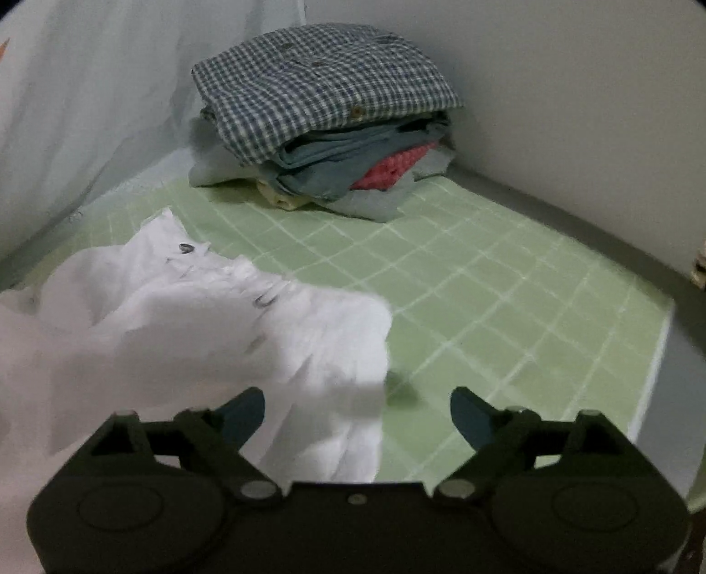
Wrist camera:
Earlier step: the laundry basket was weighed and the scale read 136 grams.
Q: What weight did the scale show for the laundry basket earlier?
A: The scale showed 136 grams for the laundry basket.
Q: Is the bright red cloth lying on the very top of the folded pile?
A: No, the red cloth is tucked lower in the pile, beneath other garments.
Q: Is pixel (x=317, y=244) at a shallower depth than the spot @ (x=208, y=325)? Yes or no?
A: No
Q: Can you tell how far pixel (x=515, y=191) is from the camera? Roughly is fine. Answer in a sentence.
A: I'd estimate 365 mm.
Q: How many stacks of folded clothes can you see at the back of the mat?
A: There is one stack of folded clothes.
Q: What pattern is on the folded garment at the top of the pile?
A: A checked pattern
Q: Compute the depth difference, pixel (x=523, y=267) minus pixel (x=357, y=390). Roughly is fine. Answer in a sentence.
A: That's about 72 mm.
